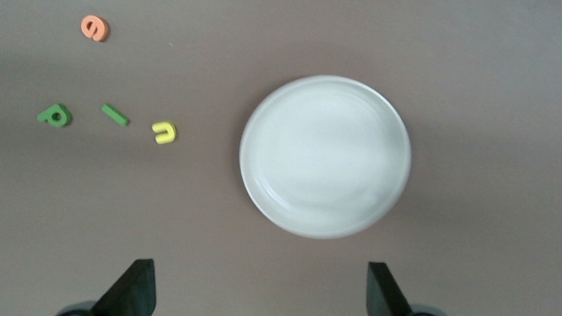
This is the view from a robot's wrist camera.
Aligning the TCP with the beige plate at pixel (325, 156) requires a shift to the right.
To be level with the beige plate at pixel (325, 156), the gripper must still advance 0.28 metres.
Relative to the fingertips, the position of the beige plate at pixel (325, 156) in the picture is higher.
